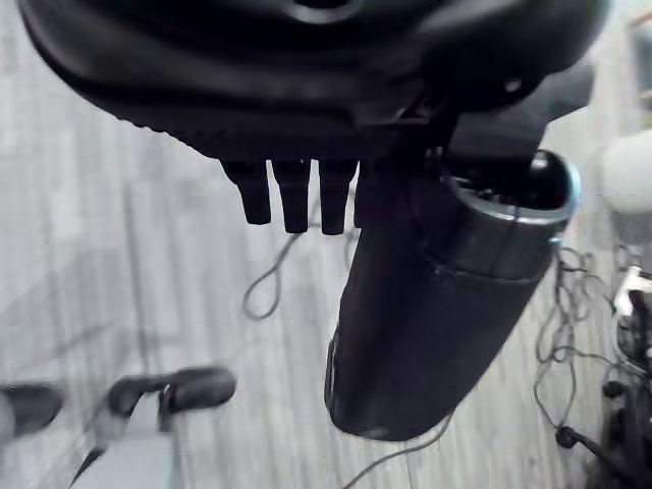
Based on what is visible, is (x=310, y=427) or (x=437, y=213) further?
(x=310, y=427)

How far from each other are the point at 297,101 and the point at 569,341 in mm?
1194

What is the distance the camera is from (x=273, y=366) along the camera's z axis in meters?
0.71

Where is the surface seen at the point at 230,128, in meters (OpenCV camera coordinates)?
(-0.022, -0.025, 0.062)

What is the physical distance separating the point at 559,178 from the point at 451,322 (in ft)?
0.13

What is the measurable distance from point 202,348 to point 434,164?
0.70 metres

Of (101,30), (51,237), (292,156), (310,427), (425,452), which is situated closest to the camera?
(101,30)

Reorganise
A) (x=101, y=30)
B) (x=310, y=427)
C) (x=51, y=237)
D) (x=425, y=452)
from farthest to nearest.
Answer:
(x=425, y=452) > (x=310, y=427) > (x=51, y=237) > (x=101, y=30)

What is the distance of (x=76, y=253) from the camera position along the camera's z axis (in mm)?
582

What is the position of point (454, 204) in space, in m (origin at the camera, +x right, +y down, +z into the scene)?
(0.022, -0.010, 0.061)

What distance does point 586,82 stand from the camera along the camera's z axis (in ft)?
0.20

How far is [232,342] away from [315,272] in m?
0.24

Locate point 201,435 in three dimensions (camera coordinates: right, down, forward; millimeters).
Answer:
(-290, 372, 649)

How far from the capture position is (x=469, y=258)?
0.06 meters

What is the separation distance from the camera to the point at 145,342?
614 mm

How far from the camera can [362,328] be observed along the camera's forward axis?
96 mm

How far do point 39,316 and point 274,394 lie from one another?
46.5 cm

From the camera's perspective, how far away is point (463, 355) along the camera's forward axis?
9.6 cm

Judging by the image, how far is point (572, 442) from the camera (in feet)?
3.12

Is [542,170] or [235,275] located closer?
[542,170]

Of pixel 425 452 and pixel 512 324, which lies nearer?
pixel 512 324

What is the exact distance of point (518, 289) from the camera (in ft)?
0.27
